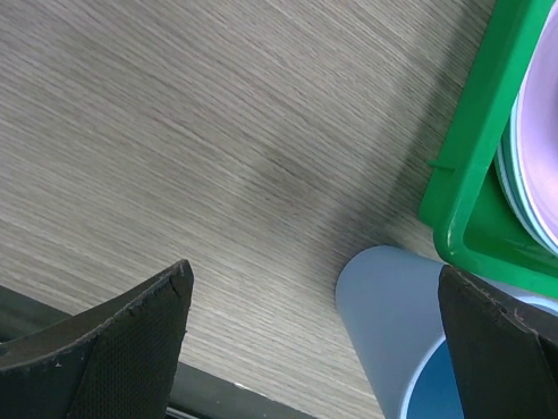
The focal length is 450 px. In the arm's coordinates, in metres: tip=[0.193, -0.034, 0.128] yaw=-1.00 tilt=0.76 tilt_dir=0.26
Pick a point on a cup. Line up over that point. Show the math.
Cup: pixel (420, 330)
Going straight down, the gripper lands at: (265, 218)
Error right in the picture ≈ 0.042 m
Error up in the picture ≈ -0.028 m
Picture right, in the arm's axes = (cos(yaw), sin(yaw)) = (cos(-1.00), sin(-1.00)) = (0.540, -0.841)
Picture up, in the arm's axes = (-sin(yaw), cos(yaw)) = (0.841, 0.540)
Move = error right * picture right + error up * picture up = 0.042 * (0.540, -0.841) + (-0.028) * (0.841, 0.540) = (-0.001, -0.050) m
New position = tip + move = (0.193, -0.034) + (-0.001, -0.050) = (0.192, -0.084) m
Length of the move = sqrt((-0.001)^2 + (-0.050)^2) = 0.050 m
Already lined up (within 0.02 m)? 0.050 >= 0.02, so no
